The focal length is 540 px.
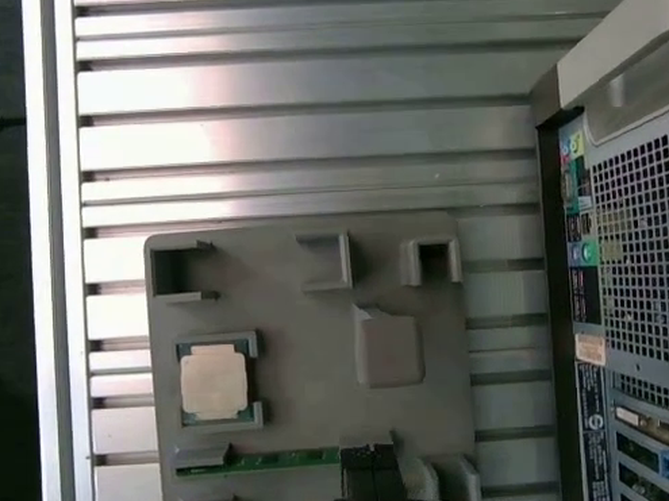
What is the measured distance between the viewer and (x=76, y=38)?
0.39 m

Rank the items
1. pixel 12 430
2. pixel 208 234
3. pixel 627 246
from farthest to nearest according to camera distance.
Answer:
pixel 12 430 → pixel 208 234 → pixel 627 246

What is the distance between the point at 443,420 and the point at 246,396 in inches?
5.38

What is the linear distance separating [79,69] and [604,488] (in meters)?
0.47

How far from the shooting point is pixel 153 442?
37.0 centimetres

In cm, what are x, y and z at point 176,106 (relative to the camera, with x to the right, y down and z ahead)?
(-11.2, -10.3, 38.3)

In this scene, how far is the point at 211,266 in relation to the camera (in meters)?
0.37

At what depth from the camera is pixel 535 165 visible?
0.38 meters

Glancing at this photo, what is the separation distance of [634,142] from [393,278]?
16.8cm

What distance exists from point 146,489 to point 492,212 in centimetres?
31.2

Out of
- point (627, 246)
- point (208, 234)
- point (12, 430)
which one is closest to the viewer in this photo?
point (627, 246)

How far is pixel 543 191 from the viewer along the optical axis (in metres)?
0.37

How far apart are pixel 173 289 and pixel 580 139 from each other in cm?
28.2

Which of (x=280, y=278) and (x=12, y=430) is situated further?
(x=12, y=430)

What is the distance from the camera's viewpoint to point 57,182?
0.38m

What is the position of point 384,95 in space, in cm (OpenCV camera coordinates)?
(3.6, -11.1, 38.5)

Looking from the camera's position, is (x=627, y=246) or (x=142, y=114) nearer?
(x=627, y=246)

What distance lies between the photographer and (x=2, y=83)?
1237 millimetres

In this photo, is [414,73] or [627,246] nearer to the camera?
[627,246]

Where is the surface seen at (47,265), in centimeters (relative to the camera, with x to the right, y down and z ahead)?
(-20.1, 1.1, 37.5)

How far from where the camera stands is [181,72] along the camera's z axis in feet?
1.26

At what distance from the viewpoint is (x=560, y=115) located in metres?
0.34

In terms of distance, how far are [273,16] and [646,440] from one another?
36.9cm
